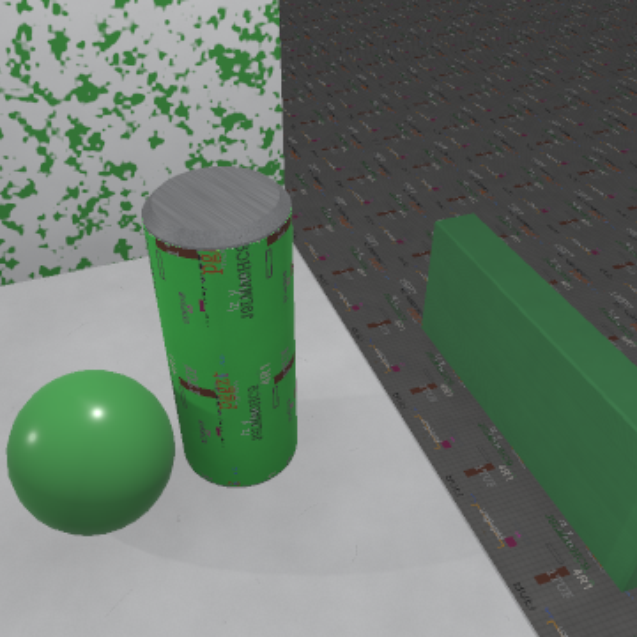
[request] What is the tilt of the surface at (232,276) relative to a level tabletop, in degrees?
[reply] 90
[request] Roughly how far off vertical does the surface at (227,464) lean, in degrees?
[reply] 0
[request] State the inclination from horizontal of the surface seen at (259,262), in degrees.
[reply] 90
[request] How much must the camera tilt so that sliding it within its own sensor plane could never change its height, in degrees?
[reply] 51
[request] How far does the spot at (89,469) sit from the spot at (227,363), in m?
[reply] 0.06
